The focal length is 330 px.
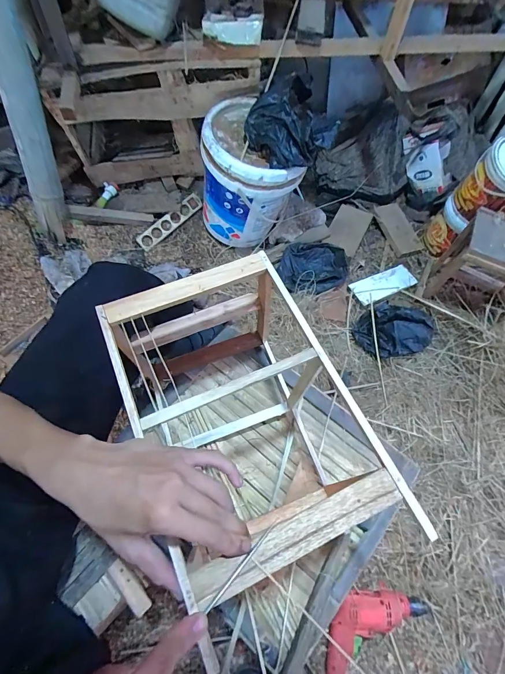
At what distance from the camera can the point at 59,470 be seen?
27.0cm

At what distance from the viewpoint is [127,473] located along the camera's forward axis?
268mm

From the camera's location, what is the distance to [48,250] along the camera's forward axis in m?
0.974

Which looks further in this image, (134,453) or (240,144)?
(240,144)

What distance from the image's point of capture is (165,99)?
0.923m

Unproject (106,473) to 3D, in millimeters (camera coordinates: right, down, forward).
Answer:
(-119, 111, 268)

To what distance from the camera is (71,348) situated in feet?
1.532

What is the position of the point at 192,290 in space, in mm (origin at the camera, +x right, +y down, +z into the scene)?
(-70, -54, 386)

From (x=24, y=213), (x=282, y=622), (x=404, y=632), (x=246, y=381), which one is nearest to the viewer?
(x=246, y=381)

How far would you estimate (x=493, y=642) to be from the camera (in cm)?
70.2

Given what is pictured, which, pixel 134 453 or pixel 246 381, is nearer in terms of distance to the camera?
pixel 134 453

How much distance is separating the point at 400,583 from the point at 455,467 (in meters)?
0.315

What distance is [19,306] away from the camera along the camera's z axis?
3.043 ft

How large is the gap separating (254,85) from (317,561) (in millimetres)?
1143

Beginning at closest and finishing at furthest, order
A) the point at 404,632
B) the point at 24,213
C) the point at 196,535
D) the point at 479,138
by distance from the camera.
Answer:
the point at 196,535, the point at 404,632, the point at 24,213, the point at 479,138

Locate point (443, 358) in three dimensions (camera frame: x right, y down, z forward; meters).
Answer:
(0.586, 0.067, 1.012)

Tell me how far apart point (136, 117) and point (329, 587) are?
120.2 cm

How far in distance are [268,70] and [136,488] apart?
1.101 meters

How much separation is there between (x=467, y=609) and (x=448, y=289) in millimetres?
865

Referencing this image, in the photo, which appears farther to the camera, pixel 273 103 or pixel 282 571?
pixel 273 103

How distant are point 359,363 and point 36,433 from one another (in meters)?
0.887

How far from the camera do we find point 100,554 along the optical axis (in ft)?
1.675

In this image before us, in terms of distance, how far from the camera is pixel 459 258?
0.901 m
